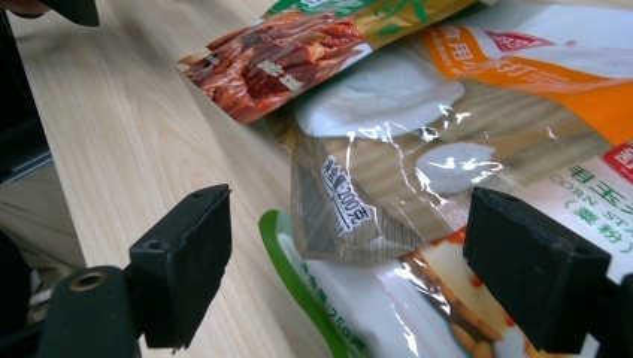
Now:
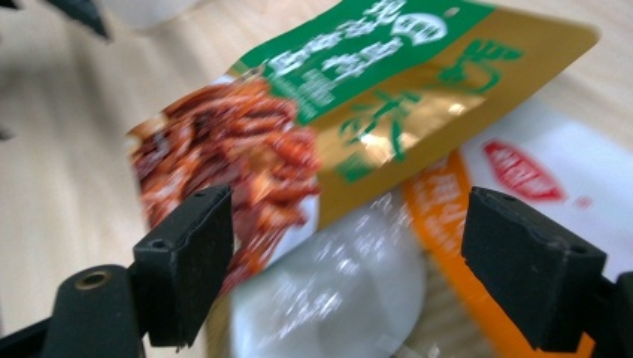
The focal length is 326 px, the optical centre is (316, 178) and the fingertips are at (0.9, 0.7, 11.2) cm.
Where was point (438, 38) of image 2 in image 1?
out of view
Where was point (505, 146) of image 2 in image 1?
[502, 33]
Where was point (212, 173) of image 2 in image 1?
[269, 55]
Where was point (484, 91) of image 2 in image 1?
out of view
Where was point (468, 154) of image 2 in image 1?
[474, 34]
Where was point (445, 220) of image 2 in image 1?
[465, 67]
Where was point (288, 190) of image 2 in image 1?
[339, 47]
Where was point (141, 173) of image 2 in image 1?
[195, 80]
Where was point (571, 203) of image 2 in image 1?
[561, 46]
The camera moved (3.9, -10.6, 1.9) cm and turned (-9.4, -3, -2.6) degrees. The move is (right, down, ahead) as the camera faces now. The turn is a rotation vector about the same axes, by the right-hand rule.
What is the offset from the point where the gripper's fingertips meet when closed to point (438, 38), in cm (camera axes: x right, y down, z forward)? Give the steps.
Same point in image 1: out of view, so can't triangulate
Depth by eye ≈ 18.7 cm
Right of the camera ≈ 7.1 cm
Down from the camera ≈ -8.2 cm
Offset = (right, down, depth) − fingertips = (7.1, -8.2, 18.7) − (0.9, 0.7, 11.2) = (6.2, -8.9, 7.5) cm
If I closed now, would that point be between the fingertips? no
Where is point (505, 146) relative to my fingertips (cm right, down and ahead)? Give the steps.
Same point in image 1: (502, 33)
Lens distortion: small
Without the rotation = (502, 33) rotated by (9.4, 3, 2.6) degrees = (553, -33)
Shift in y = -33 − 146 = -179 px
Pixels from centre = -33 − 178 = -211 px
Depth = (focal length × move down − pixels from centre × move ahead) / shift = (326 × (-10.6) − (-211) × 1.9) / (-179) = (-3455.6 − (-400.9)) / (-179) = -3054.7 / (-179) = 17.1 cm
Right of the camera = (x − centre x) × depth / focal length = (505 − 316) × 17.1 / 326 = 9.9 cm
Down from the camera = (y − centre y) × depth / focal length = (146 − 178) × 17.1 / 326 = -1.7 cm
Offset = (right, down, depth) − fingertips = (9.9, -1.7, 17.1) − (0.9, 0.7, 11.2) = (9.0, -2.4, 5.9) cm
If I closed now, would that point be between the fingertips? no
